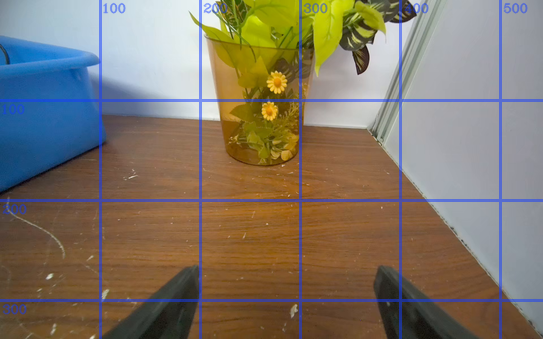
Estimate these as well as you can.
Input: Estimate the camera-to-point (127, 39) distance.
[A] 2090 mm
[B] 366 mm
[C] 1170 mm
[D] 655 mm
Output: B
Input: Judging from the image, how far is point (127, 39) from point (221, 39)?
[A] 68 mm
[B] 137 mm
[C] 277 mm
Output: C
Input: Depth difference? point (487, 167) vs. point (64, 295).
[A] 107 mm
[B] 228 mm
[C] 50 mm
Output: A
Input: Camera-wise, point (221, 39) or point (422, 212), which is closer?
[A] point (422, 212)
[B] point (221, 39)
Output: B
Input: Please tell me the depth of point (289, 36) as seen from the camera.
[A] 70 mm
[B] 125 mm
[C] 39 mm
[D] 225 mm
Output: D
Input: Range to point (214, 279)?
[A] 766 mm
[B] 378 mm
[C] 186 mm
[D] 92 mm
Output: C
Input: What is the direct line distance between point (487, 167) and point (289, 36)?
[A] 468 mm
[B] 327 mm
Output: B
